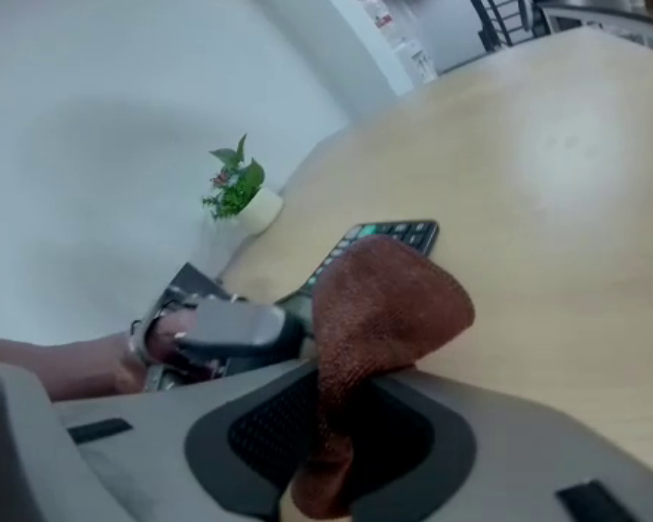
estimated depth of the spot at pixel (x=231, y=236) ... 0.620 metres.
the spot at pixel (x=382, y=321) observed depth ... 0.096 metres.
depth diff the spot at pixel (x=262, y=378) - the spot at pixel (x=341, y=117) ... -0.935 metres.
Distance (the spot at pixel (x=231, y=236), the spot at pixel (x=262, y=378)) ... 0.604 metres.
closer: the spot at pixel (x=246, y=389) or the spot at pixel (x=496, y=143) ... The spot at pixel (x=246, y=389).
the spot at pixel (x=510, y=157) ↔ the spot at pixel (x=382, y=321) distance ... 0.235 metres.
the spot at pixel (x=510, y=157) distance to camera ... 0.180 metres.
